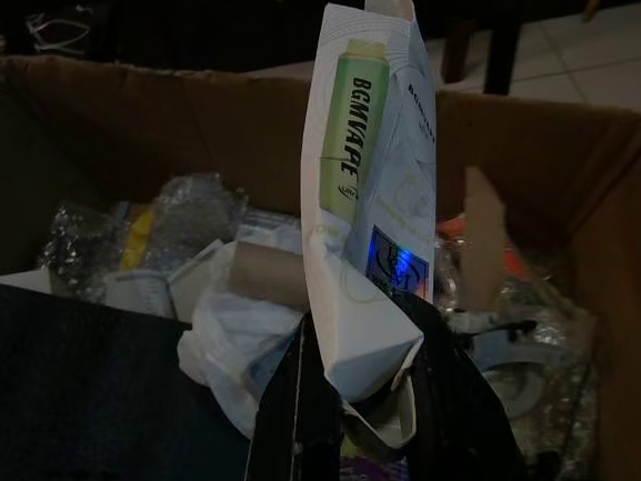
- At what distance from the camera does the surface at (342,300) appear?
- approx. 2.8 inches
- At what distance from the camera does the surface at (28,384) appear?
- approx. 10.6 inches
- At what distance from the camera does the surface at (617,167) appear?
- approx. 9.8 inches
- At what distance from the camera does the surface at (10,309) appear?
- approx. 11.2 inches
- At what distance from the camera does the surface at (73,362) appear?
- approx. 11.2 inches
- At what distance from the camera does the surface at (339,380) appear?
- approx. 2.8 inches
